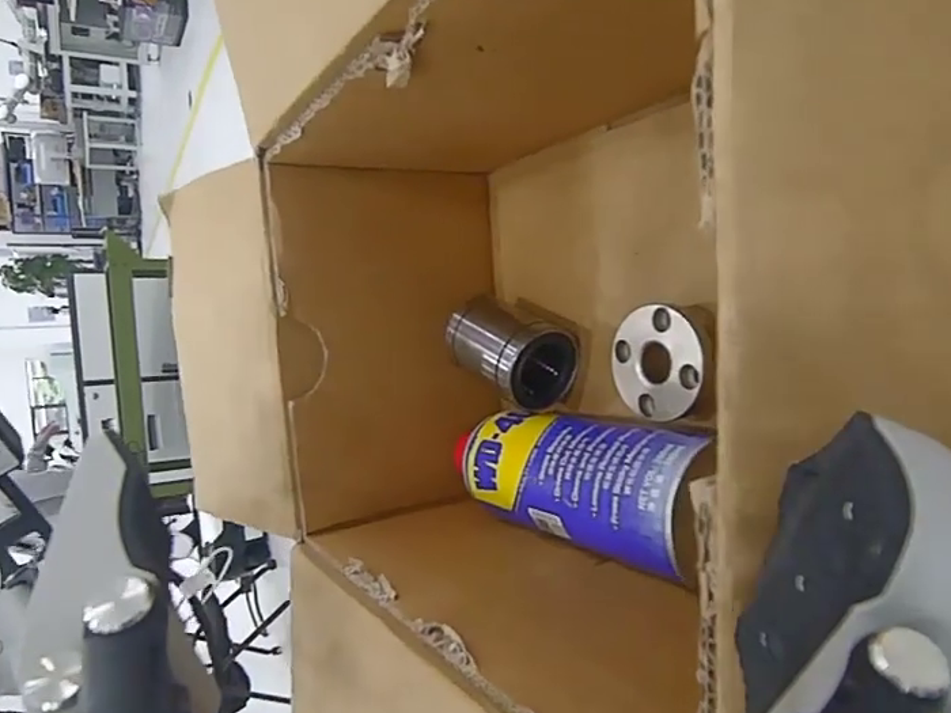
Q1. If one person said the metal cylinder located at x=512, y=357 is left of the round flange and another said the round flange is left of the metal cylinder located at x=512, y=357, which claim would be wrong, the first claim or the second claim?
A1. the second claim

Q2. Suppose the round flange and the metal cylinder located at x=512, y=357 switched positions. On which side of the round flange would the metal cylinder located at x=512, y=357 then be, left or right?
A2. right

